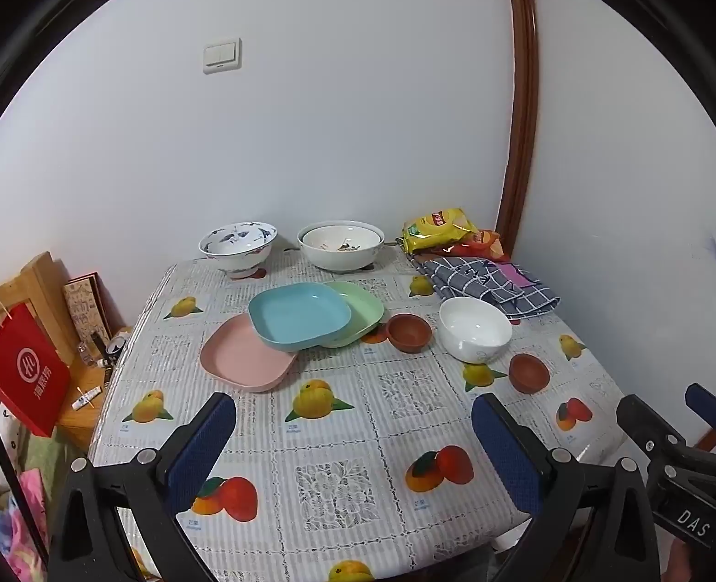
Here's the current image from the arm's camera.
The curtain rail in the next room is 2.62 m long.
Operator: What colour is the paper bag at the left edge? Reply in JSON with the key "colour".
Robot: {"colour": "red"}
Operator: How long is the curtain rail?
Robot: The curtain rail is 2.62 m long.
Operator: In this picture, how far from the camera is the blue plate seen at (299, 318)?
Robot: 43.6 cm
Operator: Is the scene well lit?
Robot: Yes, the scene is evenly and brightly lit.
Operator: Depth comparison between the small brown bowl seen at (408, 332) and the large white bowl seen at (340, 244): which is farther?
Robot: the large white bowl
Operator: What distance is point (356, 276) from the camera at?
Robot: 60.3 cm
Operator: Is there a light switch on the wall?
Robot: Yes, there is.
